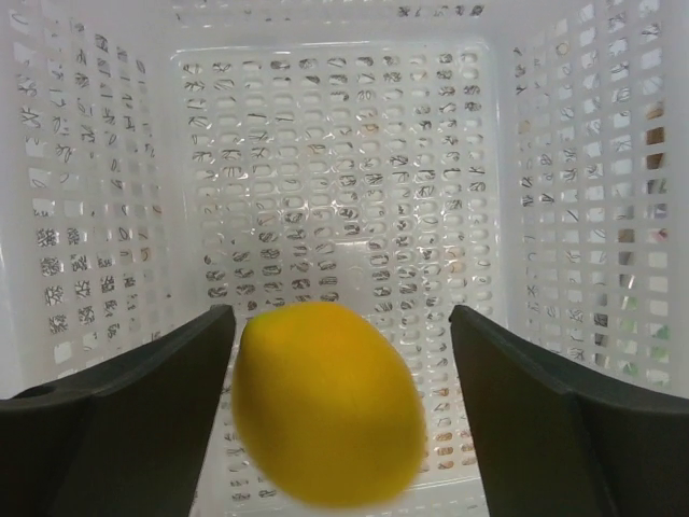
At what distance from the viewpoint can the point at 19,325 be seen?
0.139 metres

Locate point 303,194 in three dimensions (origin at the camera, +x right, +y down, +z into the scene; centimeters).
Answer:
(-2.4, -3.9, 24.1)

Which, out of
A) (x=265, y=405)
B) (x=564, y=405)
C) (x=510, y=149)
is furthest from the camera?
(x=510, y=149)

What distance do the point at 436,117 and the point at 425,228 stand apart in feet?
0.212

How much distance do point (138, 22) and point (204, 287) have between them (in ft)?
0.475

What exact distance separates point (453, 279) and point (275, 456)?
0.149m

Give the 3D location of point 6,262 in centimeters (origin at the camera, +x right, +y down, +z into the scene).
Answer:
(-10.9, 0.0, 13.5)

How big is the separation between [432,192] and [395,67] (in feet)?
0.242

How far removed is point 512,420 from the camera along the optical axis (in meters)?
0.096

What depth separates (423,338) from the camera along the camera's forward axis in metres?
0.255

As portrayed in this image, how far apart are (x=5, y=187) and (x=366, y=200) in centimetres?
16.5

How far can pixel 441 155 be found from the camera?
0.247 metres

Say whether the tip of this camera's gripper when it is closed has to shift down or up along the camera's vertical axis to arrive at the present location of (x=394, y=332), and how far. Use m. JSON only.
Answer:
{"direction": "down", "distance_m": 0.022}

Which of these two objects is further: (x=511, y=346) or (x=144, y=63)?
(x=144, y=63)

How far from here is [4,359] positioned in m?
0.136

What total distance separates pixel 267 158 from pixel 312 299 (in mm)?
84

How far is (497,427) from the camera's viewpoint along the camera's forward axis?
106 millimetres

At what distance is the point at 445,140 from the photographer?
9.72 inches

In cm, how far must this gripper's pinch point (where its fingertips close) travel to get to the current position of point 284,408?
3.9

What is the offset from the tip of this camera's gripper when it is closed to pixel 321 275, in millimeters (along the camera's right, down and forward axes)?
(-12, -12, 96)

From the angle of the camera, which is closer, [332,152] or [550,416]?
[550,416]

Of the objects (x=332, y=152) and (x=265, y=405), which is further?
(x=332, y=152)

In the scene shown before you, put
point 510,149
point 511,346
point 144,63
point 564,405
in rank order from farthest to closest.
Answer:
point 510,149 > point 144,63 > point 511,346 > point 564,405

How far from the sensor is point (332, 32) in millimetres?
232

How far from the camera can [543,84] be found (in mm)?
225

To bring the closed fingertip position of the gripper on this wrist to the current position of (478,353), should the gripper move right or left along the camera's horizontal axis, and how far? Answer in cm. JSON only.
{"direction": "right", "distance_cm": 4.0}

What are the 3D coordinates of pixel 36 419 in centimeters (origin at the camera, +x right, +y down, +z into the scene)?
(-4.2, 2.1, 5.6)
